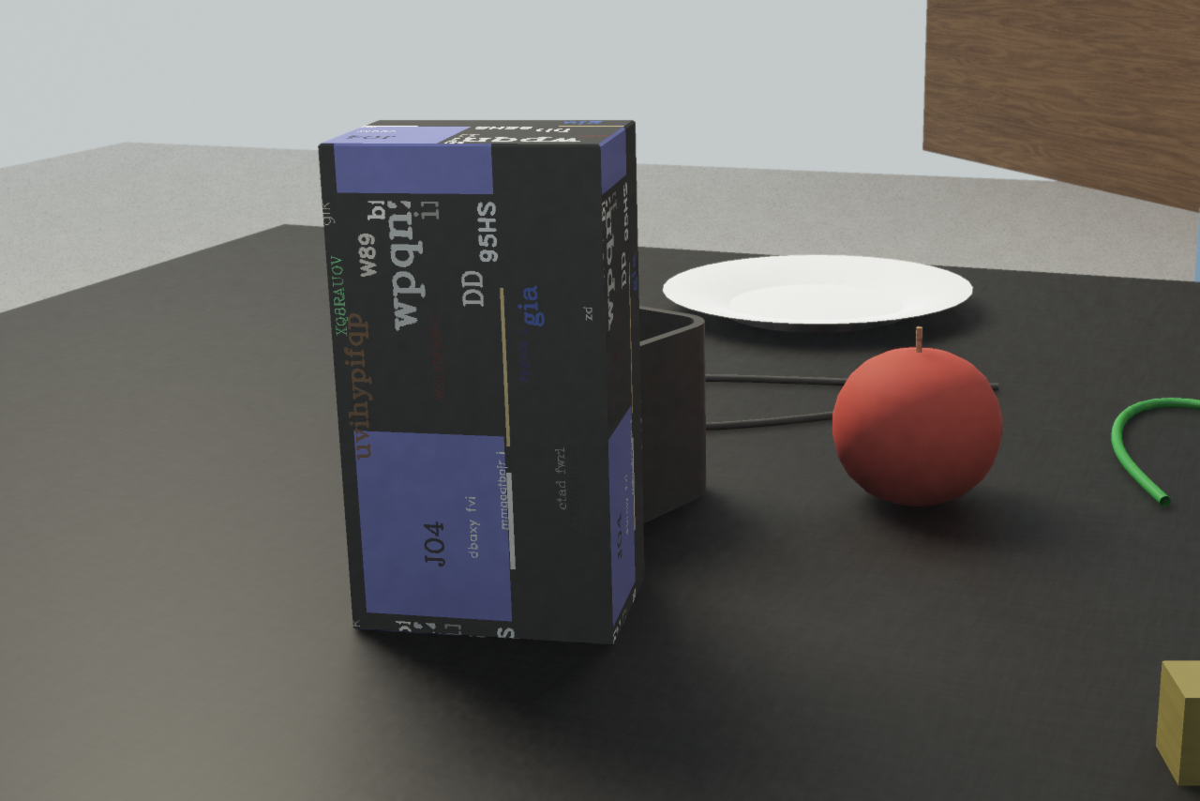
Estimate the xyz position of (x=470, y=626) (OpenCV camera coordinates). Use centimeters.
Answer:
(-4.5, 7.7, 58.2)

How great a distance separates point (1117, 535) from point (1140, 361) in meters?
0.263

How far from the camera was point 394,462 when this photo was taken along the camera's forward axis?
571 mm

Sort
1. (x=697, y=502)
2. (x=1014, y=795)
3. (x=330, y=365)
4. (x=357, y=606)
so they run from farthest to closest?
(x=330, y=365) → (x=697, y=502) → (x=357, y=606) → (x=1014, y=795)

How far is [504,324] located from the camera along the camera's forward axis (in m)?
0.548

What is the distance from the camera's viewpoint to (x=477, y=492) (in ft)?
1.862

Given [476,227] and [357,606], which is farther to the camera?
[357,606]

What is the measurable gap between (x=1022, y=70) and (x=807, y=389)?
4.811 metres

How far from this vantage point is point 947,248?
14.298 ft

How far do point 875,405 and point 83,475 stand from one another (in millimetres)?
354

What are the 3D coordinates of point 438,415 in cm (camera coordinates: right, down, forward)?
(-5.4, 0.5, 56.2)

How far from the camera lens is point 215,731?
52.2 cm

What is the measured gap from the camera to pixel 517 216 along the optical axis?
53.7 centimetres

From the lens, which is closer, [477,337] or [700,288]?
[477,337]

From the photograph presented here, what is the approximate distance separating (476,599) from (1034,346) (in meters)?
0.462

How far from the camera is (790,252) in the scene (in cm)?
435.3

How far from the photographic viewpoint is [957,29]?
5.694 m

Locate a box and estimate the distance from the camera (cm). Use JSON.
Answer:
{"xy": [487, 374], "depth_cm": 55.5}
